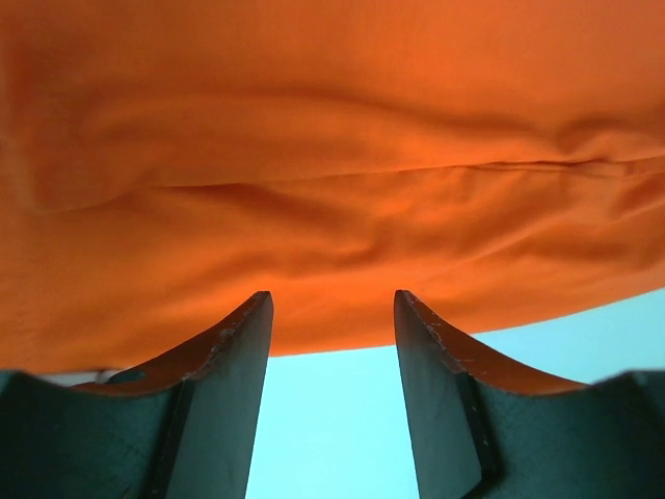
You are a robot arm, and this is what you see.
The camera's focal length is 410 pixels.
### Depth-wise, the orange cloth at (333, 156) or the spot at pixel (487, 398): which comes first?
the spot at pixel (487, 398)

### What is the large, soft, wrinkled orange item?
A piece of cloth

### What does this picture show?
A wrinkled orange cloth lies on a pale blue surface, with two dark gripper fingers reaching in from the bottom of the view.

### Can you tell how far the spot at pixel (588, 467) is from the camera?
4.2 cm

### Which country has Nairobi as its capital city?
Kenya

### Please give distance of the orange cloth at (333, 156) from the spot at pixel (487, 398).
11.8 cm

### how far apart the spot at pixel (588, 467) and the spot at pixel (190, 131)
14.3 cm

